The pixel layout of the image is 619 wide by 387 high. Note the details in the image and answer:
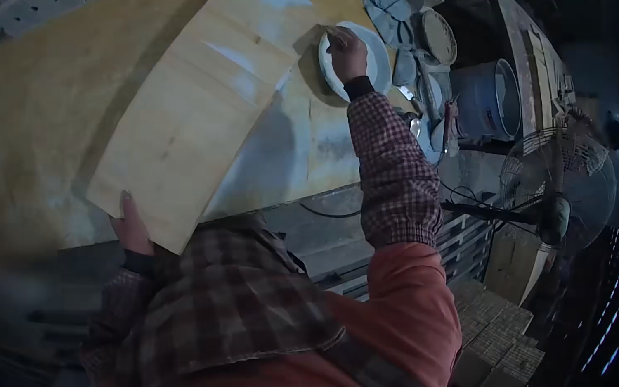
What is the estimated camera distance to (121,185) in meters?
0.308

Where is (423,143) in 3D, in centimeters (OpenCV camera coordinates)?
(34.8, -14.1, 69.9)

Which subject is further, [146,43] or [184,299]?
[146,43]

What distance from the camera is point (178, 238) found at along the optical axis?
36.2 cm

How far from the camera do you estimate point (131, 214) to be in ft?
1.045

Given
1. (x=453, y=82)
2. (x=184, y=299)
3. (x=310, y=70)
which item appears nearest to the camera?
(x=184, y=299)

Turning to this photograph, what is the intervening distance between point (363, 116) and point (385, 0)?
1.597 feet

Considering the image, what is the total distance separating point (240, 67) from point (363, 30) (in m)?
0.346

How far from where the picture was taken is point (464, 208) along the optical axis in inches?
55.85

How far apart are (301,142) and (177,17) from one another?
401 mm

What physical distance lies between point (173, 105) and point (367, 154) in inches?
11.76

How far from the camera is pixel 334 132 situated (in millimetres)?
577

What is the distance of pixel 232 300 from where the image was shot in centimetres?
25.2

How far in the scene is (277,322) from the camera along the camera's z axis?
224 mm

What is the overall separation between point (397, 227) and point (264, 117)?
1.170ft

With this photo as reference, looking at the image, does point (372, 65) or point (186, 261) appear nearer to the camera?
point (186, 261)

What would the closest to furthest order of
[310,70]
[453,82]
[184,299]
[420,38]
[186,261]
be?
[184,299] → [186,261] → [310,70] → [420,38] → [453,82]

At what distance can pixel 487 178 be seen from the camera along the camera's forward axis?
1882 millimetres

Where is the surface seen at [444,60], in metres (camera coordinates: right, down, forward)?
(0.435, -0.387, 0.626)

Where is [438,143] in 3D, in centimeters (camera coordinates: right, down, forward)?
(41.2, -14.4, 71.8)

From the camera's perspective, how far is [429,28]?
0.586 meters

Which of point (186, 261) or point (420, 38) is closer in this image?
point (186, 261)

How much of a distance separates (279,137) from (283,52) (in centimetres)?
20.0
